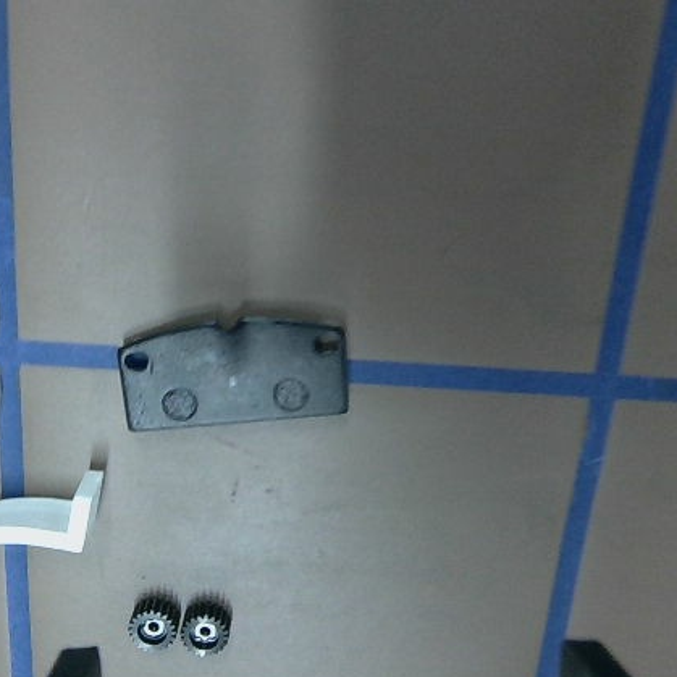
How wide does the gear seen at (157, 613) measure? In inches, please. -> 0.8 inches
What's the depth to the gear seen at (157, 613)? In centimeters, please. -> 32.5 centimeters
